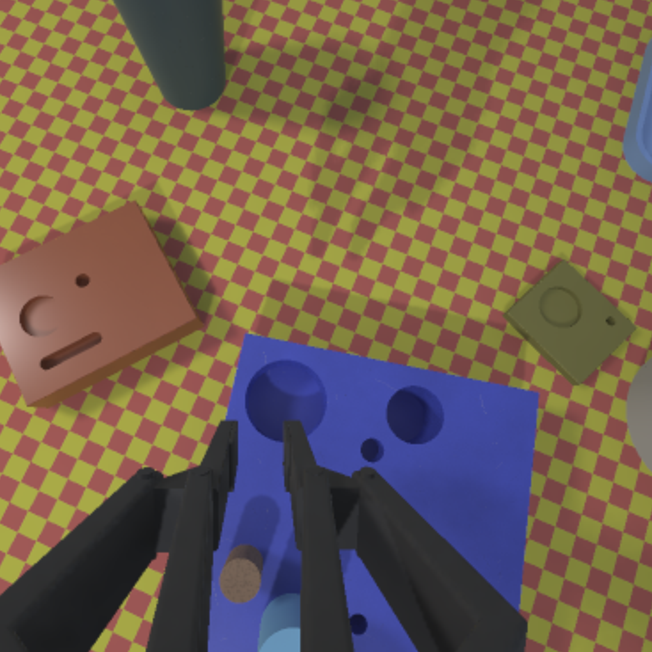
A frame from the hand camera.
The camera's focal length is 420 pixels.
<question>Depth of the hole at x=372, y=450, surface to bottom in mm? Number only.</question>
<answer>15</answer>
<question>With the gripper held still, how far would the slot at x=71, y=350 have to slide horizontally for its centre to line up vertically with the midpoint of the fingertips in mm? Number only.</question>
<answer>139</answer>
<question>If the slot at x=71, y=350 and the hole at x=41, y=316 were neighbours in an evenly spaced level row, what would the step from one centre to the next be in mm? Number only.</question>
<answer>32</answer>
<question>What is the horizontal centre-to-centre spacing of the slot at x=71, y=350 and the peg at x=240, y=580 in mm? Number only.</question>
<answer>168</answer>
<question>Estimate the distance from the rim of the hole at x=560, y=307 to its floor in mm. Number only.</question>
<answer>5</answer>
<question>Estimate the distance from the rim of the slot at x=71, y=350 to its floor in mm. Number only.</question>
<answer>8</answer>
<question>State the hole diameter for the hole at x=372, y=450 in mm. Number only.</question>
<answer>14</answer>
